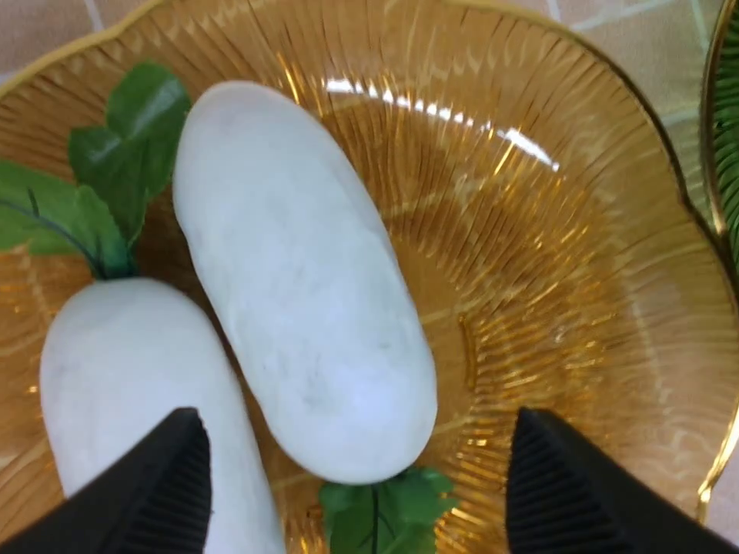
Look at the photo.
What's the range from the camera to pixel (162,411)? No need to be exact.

17 centimetres.

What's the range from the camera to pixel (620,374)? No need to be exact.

23 centimetres.

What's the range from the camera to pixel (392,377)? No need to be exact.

18 centimetres.

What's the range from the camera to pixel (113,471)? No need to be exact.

9 centimetres.

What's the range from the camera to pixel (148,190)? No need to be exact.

20 centimetres.

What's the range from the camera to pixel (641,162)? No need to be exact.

21 centimetres.

